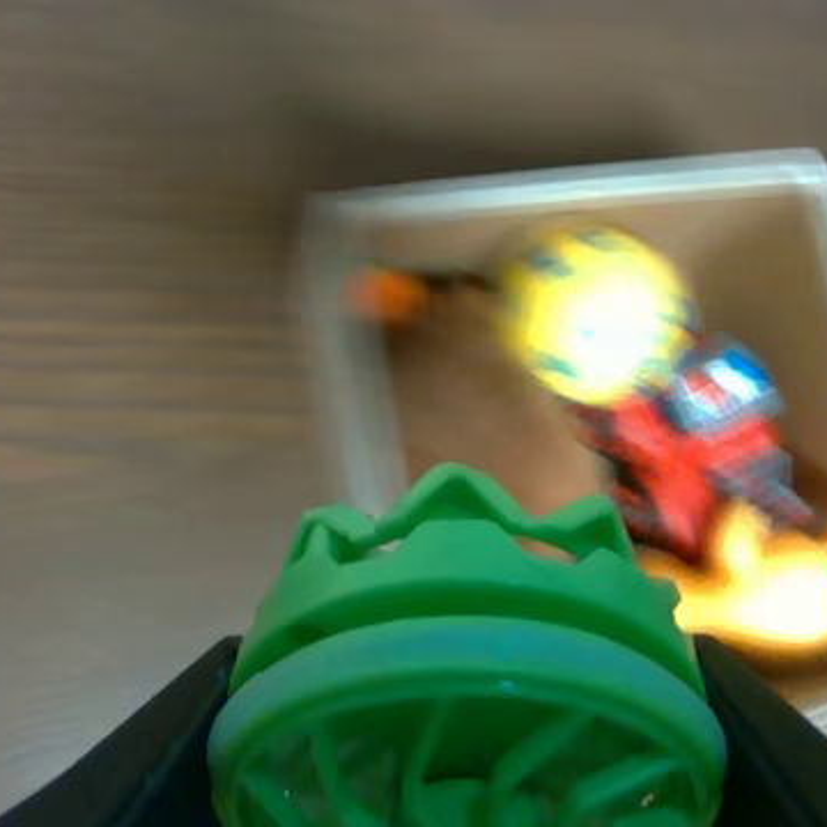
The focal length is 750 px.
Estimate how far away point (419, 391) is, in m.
0.313
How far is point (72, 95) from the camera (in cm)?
29.5
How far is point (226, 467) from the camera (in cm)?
29.2
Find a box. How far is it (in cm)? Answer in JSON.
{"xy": [747, 217], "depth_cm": 28.2}
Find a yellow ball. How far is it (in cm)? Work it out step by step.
Position in the image: (598, 306)
Opposite edges: (596, 223), (596, 403)
Size in the image = 403 − 223 = 180 px
Actual size ≈ 6.2 cm
Depth = focal length × actual size ÷ size in the image = 750 × 6.2 ÷ 180 = 25.8 cm
